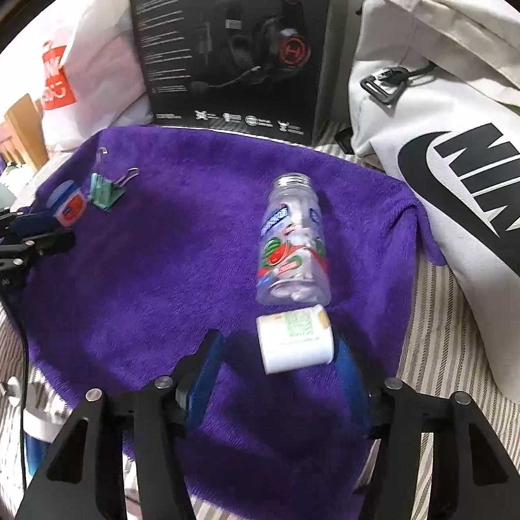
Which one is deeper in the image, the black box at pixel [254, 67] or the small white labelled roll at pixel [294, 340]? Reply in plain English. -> The farther one is the black box.
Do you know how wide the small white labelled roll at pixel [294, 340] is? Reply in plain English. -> That'd be about 3.2 cm.
